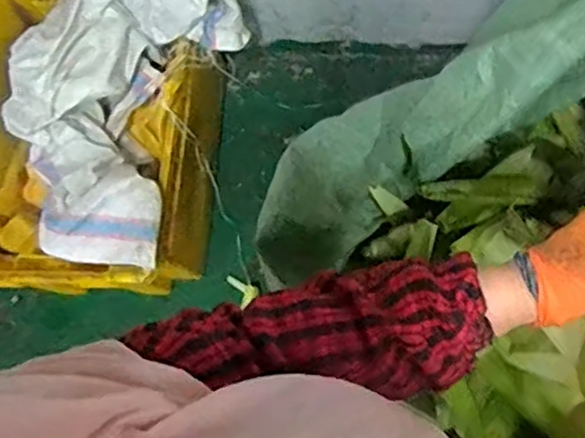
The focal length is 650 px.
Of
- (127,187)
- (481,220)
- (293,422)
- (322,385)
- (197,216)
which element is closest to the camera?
(293,422)

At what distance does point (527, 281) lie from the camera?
15.62 inches

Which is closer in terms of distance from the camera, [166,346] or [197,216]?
[166,346]

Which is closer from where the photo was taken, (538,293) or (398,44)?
(538,293)

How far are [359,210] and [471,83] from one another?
0.761 feet

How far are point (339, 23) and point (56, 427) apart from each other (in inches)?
50.63

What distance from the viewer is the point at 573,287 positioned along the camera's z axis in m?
0.378

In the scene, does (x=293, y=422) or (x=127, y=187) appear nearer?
(x=293, y=422)

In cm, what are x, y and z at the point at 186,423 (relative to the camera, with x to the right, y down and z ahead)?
(-4.3, 8.8, 29.9)

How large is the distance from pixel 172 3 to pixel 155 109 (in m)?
0.201

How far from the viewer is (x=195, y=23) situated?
4.217 feet

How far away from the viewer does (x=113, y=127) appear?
1330 mm

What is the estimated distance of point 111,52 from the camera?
4.174 ft

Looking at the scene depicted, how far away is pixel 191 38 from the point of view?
1.309m

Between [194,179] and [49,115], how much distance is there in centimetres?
28.3

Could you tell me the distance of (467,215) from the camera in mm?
842

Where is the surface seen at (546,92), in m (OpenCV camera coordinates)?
(0.294, -0.148, 0.718)

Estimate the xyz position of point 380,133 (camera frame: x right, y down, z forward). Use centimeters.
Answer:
(12.0, -11.5, 87.1)

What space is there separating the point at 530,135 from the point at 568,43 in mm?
394

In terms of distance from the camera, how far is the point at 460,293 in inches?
15.59

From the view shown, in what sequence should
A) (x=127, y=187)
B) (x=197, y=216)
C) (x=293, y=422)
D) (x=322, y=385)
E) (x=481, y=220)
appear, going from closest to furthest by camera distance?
(x=293, y=422) < (x=322, y=385) < (x=481, y=220) < (x=127, y=187) < (x=197, y=216)

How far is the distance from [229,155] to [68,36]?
0.440 m

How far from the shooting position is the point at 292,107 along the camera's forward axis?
1.548 metres
